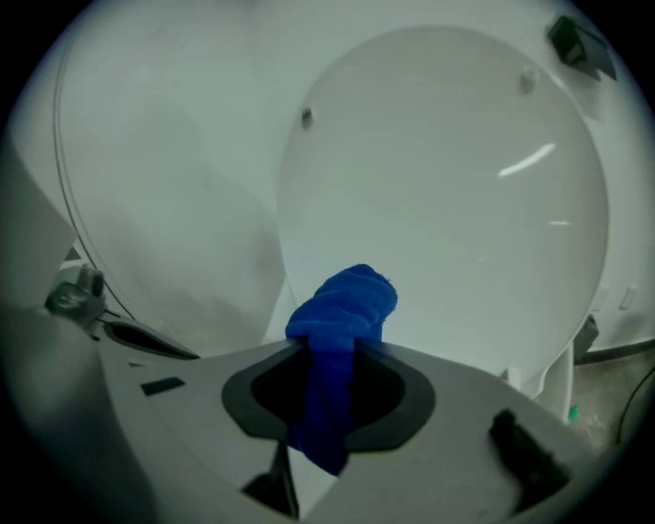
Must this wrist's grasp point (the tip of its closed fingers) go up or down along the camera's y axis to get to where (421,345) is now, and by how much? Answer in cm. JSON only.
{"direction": "down", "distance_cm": 4.4}

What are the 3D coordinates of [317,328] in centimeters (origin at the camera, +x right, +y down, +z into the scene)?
(-0.7, 4.3, 9.2)

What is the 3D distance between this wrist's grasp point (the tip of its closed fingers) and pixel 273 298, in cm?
15.0

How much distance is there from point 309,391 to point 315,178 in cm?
21.0

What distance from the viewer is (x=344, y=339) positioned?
0.08 metres

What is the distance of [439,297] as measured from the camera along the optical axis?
13.0 cm

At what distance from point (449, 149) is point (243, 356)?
218 millimetres

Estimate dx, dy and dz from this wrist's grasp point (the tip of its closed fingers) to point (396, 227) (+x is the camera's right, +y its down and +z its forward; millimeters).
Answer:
(73, -84, 37)

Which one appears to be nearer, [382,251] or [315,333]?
[315,333]

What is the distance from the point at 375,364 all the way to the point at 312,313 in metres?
0.05

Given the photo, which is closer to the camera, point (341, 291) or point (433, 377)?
point (433, 377)

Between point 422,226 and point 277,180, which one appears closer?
point 422,226

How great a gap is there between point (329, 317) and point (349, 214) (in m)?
0.11

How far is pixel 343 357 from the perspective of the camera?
0.272ft

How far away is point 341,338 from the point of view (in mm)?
84

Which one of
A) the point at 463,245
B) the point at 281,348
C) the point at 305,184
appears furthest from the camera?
the point at 305,184

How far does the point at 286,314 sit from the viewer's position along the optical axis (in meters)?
0.23

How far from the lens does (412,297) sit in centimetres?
14.5

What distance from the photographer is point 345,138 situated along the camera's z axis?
146 mm

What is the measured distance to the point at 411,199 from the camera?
132 mm

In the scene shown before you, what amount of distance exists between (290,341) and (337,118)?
8.81 inches

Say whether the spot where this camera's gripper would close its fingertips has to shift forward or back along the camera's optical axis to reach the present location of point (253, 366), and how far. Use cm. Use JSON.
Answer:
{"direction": "back", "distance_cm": 4.9}

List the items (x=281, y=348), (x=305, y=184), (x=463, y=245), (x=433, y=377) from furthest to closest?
(x=305, y=184)
(x=463, y=245)
(x=281, y=348)
(x=433, y=377)

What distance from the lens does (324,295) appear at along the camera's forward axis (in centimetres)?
10.1

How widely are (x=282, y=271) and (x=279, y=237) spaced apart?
5.2 cm

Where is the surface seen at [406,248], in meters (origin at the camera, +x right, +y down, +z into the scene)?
(0.075, -0.011, 0.141)

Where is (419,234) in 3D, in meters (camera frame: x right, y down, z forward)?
(0.085, -0.023, 0.134)
